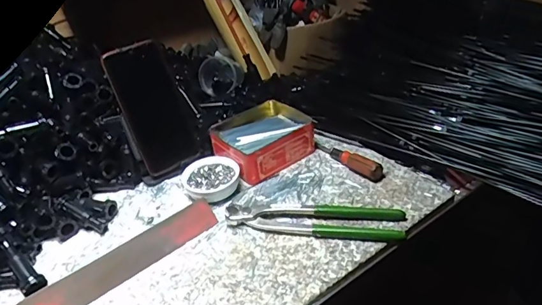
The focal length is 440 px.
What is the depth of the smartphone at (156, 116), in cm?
57.8
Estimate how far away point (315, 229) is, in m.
0.48
